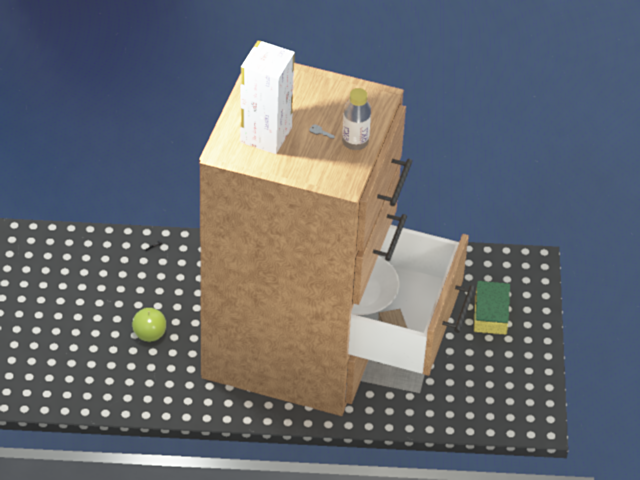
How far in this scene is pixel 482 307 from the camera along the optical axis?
4410 mm

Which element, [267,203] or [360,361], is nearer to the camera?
[267,203]

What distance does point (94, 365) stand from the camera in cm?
433.3

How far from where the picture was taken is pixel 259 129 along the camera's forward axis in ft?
12.676

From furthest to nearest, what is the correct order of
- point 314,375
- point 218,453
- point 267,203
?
point 218,453
point 314,375
point 267,203

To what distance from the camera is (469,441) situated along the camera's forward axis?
4.246m

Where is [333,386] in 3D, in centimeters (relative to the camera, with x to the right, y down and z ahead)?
(2.5, 27.2, 421.5)

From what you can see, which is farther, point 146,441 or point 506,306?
point 146,441

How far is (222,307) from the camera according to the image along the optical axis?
13.596 feet

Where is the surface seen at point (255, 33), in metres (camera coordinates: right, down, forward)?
(-0.169, -0.542, 5.964)

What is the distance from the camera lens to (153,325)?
4.335 metres

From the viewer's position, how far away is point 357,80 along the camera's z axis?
13.180ft

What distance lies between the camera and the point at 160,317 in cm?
434.8

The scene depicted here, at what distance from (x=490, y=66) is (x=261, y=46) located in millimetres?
2182

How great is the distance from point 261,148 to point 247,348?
47.8 centimetres

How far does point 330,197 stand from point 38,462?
0.685 metres

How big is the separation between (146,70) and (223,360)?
1.751 meters
